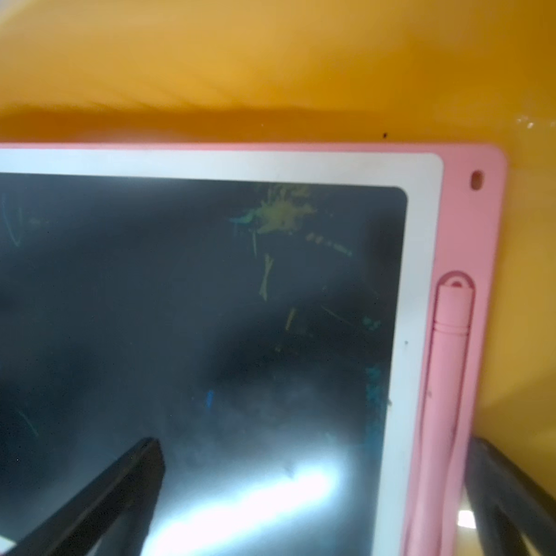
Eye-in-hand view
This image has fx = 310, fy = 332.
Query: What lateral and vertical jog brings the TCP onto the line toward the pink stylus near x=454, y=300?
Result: 3.4 cm to the right; 4.8 cm up
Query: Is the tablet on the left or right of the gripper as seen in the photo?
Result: left
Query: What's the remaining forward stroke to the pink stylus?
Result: 0.6 cm
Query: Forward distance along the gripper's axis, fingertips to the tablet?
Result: 2.3 cm
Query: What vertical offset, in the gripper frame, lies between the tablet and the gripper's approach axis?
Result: 3.9 cm up
